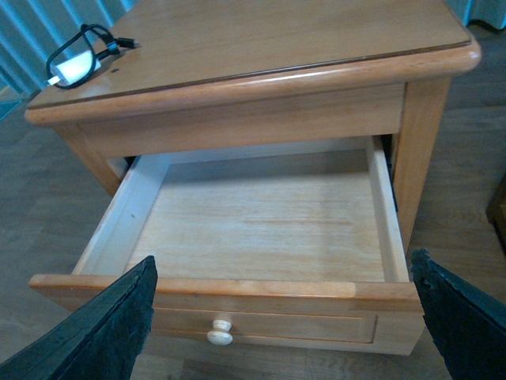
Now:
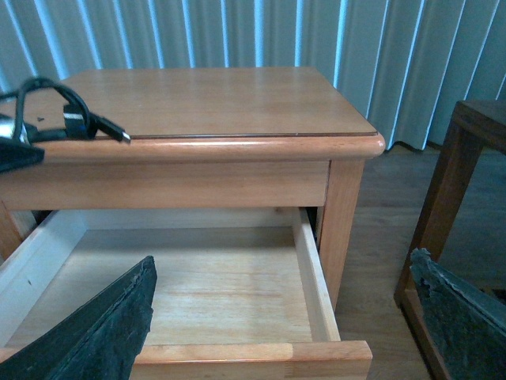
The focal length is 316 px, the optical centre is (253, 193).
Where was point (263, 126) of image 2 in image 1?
[326, 50]
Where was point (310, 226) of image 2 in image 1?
[383, 152]
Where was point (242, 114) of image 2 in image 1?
[303, 36]
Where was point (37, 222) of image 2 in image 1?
[128, 165]
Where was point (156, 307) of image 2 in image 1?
[236, 235]
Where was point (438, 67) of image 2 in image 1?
out of view
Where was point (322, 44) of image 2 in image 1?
out of view
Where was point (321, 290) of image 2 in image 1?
[391, 224]
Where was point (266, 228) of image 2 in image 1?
[337, 152]
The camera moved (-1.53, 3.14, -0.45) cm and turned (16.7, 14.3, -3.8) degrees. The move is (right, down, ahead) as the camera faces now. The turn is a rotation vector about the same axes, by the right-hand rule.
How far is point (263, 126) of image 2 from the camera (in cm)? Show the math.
In image 1: (326, 50)
Lens distortion: small
Corrected for the turn = (326, 50) rotated by (-16.7, -14.3, 3.8) degrees = (248, 155)
Shift in y = 155 − 126 = 29 px
Pixels from centre = 155 − 193 = -38 px
Depth = (focal length × move down − pixels from centre × move ahead) / shift = (316 × 3.14 − (-38) × (-0.45)) / 29 = (992.24 − 17.1) / 29 = 975.14 / 29 = 33.6 cm
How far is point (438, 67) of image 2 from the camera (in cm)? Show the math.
In image 1: out of view, so can't triangulate
Depth ≈ 129.9 cm
